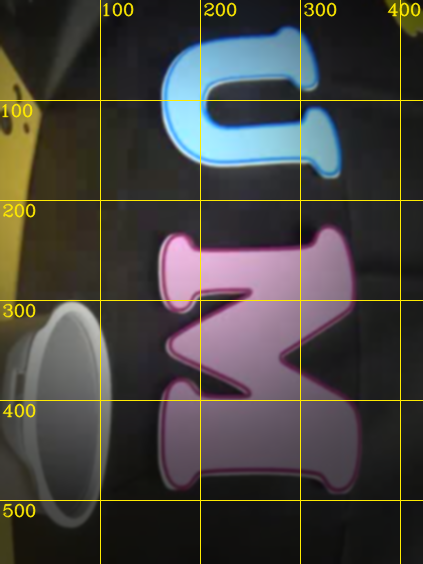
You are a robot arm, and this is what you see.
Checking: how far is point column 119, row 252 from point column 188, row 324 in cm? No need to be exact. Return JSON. {"value_cm": 16}
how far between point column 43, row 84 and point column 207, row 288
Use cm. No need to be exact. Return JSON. {"value_cm": 61}
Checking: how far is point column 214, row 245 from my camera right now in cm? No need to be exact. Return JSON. {"value_cm": 57}
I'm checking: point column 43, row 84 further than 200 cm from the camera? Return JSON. {"value": false}
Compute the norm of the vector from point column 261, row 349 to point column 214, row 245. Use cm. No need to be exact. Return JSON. {"value_cm": 16}
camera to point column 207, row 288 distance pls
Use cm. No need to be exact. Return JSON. {"value_cm": 55}
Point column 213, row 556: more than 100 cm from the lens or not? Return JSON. {"value": false}
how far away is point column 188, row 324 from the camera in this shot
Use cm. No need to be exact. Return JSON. {"value_cm": 54}
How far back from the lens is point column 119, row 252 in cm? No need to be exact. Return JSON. {"value_cm": 59}
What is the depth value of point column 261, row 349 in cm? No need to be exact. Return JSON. {"value_cm": 52}
